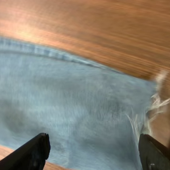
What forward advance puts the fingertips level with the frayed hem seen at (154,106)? 116 mm
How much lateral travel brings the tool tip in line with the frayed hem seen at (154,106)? right by 87 mm
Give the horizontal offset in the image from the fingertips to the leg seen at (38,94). left by 91 mm
